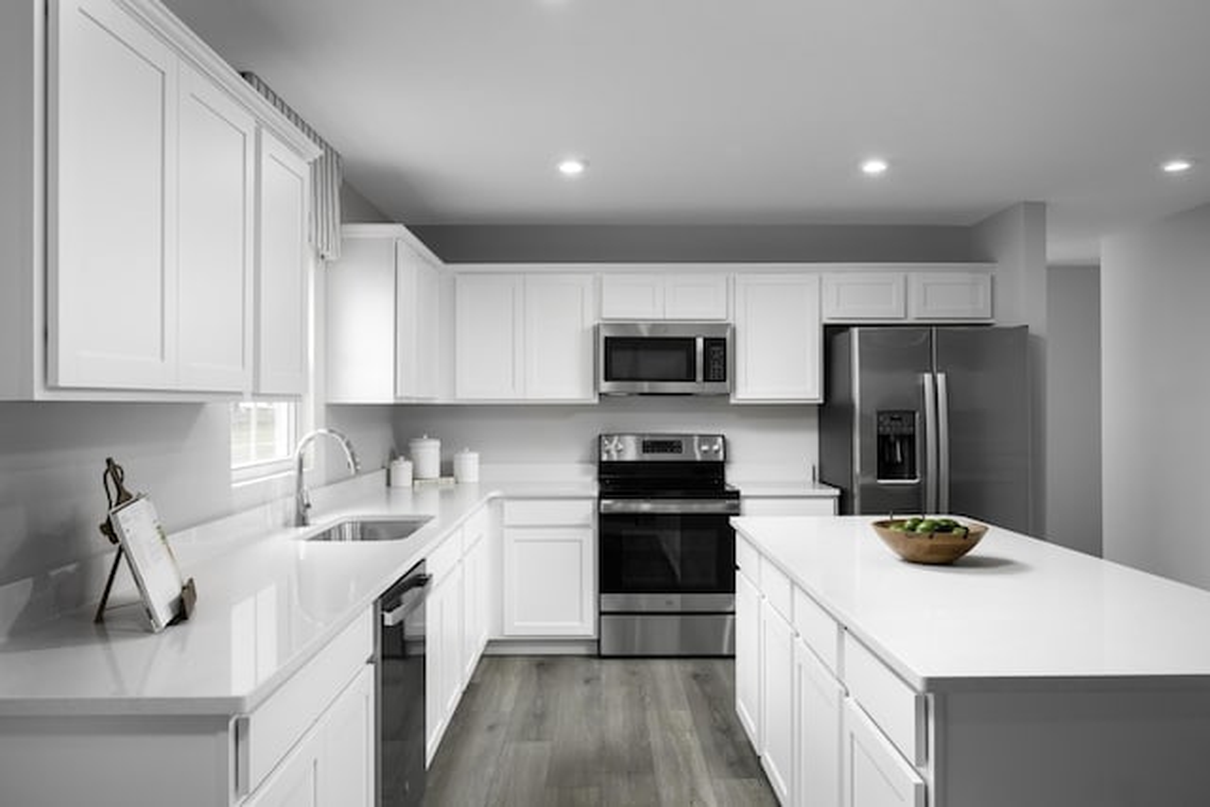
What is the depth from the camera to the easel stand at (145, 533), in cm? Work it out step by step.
Edge pixels: (109, 457), (101, 623)
Real size across the view ≈ 35.4 cm
Size in the image = √((109 − 101)² + (623 − 457)²) = 166 px
Focal length ≈ 790 px
Depth = focal length × real size / size in the image = 790 × 35.4 / 166 = 168.5 cm
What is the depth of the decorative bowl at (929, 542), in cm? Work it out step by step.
Edge pixels: (873, 527), (987, 530)
Real size across the view ≈ 31.4 cm
Size in the image = √((987 − 873)² + (530 − 527)²) = 114 px
Depth = focal length × real size / size in the image = 790 × 31.4 / 114 = 217.6 cm
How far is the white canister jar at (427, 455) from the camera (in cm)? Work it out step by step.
Edge pixels: (425, 435), (425, 480)
Real size across the view ≈ 25.3 cm
Size in the image = 480 − 435 = 45 px
Depth = focal length × real size / size in the image = 790 × 25.3 / 45 = 444.2 cm
